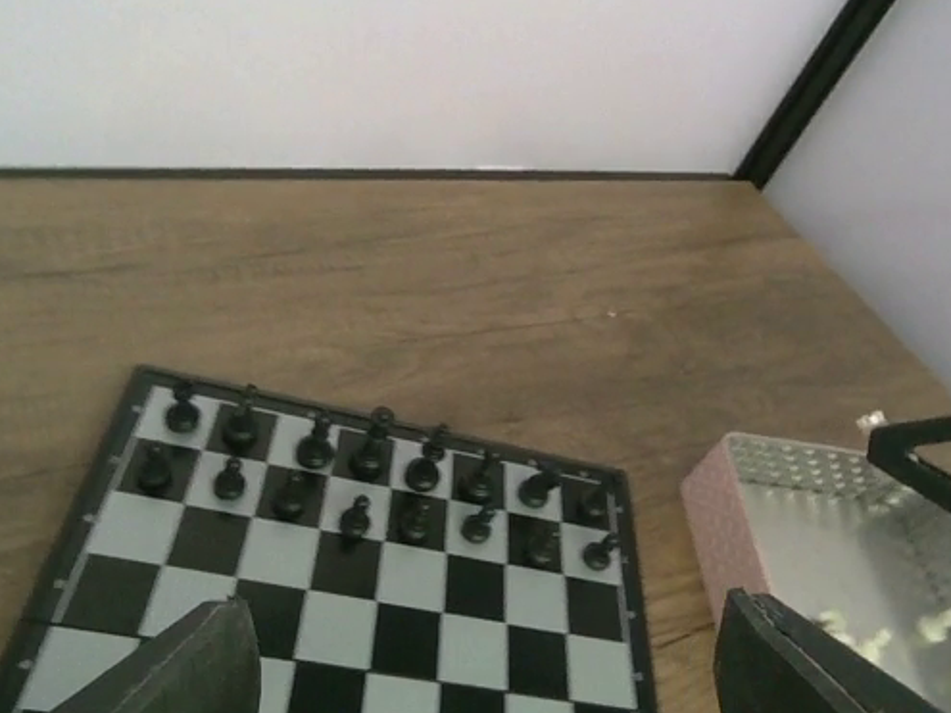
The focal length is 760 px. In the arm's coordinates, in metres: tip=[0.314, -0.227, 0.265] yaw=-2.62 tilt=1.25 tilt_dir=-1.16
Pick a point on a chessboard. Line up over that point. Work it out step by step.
Chessboard: pixel (435, 581)
Where the gripper would land: below the picture
Offset right in the picture ≈ 0.050 m
Offset up in the picture ≈ 0.143 m
Picture right, in the arm's axes = (cos(yaw), sin(yaw)) = (cos(-2.62), sin(-2.62)) = (-0.867, -0.498)
Picture up, in the arm's axes = (-sin(yaw), cos(yaw)) = (0.498, -0.867)
Move = offset right · picture right + offset up · picture up = 0.050 · (-0.867, -0.498) + 0.143 · (0.498, -0.867) = (0.028, -0.149) m
Target = tip + move = (0.314, -0.227) + (0.028, -0.149) = (0.342, -0.376) m
Length of the move = √(0.028² + (-0.149)²) = 0.152 m
Lined up before the move (within 0.02 m)? 0.152 ≥ 0.02, so no
